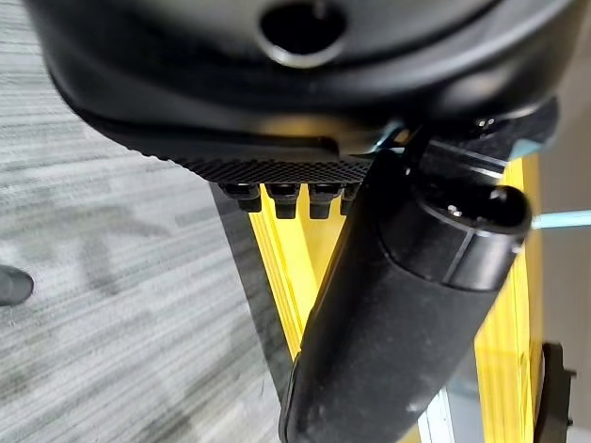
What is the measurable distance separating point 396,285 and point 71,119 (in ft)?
2.247

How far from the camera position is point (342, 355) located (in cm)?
8.2

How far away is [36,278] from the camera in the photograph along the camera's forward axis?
0.509 meters

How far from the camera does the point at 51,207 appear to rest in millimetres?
527

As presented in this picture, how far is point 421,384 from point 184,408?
2.496 feet

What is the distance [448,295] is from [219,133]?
66 mm

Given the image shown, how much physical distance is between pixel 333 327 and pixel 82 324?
0.641 m

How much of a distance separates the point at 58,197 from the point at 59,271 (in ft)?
0.439

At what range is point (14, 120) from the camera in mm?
499

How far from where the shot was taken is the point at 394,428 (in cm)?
8.3

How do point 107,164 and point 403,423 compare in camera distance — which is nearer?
point 403,423

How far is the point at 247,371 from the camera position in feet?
2.604

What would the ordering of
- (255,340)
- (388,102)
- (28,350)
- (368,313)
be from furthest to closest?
(255,340), (28,350), (368,313), (388,102)

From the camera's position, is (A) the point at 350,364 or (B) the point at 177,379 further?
(B) the point at 177,379

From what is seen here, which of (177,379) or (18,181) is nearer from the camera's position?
(18,181)

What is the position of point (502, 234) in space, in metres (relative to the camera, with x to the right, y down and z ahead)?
(0.045, 0.003, 0.059)

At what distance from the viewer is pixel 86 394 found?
0.541 meters

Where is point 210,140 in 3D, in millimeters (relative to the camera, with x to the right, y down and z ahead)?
(-19, -18, 67)

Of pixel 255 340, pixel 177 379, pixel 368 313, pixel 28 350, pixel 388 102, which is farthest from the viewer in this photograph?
pixel 255 340

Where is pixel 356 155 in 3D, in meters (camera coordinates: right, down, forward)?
(0.015, -0.016, 0.071)

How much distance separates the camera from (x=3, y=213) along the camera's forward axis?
48.4 centimetres

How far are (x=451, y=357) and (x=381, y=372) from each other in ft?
0.063

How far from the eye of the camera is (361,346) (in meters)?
0.079
